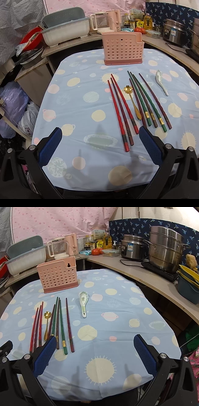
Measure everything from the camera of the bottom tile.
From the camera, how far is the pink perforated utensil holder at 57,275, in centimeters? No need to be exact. About 40 cm.
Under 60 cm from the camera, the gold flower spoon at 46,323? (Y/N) Y
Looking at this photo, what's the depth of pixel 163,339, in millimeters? Estimated at 231 mm.
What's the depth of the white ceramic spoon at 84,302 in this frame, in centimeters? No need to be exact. Somewhere near 35 cm.
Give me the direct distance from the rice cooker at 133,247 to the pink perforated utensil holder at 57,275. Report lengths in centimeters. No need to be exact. Just about 71 cm.
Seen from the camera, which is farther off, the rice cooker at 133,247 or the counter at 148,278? I'd go with the rice cooker.
